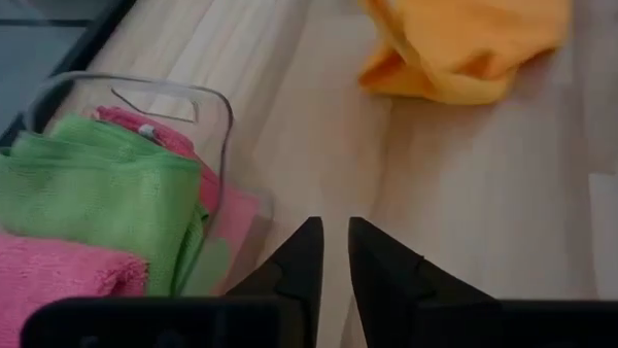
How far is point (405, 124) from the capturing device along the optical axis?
0.890 ft

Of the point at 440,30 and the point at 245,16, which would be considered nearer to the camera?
the point at 440,30

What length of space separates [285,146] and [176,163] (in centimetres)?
11.7

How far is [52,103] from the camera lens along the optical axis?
0.384 metres

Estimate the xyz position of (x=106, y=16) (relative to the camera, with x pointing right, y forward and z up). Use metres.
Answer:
(-0.265, 0.437, 0.206)

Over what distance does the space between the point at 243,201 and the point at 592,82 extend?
27.8cm

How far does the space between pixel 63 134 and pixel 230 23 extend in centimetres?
24.5

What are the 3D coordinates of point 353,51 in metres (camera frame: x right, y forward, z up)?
(0.043, 0.324, 0.118)

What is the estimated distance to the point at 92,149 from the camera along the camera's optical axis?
0.649 feet

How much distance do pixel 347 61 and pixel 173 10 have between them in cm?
25.9

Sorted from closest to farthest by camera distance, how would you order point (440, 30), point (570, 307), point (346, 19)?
point (570, 307) < point (440, 30) < point (346, 19)

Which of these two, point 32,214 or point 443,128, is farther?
point 443,128

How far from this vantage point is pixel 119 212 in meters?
0.170

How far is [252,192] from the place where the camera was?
0.270m

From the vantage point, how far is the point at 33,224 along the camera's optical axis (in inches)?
7.10

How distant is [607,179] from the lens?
217 millimetres

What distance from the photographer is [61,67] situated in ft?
1.303

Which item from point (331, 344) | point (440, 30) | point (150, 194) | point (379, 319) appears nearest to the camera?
point (379, 319)

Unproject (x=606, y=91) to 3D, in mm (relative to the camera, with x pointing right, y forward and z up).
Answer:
(224, 248, 62)

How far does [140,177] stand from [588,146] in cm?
29.0

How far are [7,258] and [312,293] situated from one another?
0.540ft

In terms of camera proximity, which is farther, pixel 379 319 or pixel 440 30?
pixel 440 30

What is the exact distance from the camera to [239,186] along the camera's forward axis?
0.903 ft
